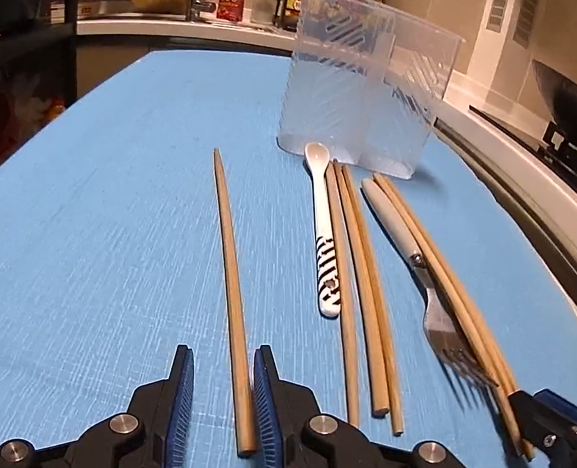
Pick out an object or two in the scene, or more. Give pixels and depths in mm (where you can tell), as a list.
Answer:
- fork [434, 306]: 193 mm
- white spoon [323, 231]: 220 mm
- blue cloth [48, 265]: 149 mm
- single wooden chopstick [230, 282]: 171 mm
- clear plastic holder [366, 89]

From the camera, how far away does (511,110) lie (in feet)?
3.39

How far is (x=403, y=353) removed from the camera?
16.3 cm

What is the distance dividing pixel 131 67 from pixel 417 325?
1.828ft

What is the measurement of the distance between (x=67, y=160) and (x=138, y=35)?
781 millimetres

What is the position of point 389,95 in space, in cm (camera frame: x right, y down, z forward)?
(9.5, -12.6, 30.5)

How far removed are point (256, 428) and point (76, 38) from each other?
41.33 inches

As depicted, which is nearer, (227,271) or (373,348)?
(373,348)

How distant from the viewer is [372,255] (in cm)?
21.1

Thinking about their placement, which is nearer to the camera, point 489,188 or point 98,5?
point 489,188

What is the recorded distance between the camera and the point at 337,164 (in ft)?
1.03

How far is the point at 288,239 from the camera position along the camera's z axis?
8.39 inches

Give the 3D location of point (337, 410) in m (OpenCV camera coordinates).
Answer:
(0.022, 0.069, 0.130)

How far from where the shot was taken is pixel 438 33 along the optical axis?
26.5 cm

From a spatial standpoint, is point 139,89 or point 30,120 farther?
point 30,120

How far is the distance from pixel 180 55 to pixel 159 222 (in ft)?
1.94

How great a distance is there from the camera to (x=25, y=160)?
0.22 metres

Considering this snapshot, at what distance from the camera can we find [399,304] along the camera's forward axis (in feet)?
0.63
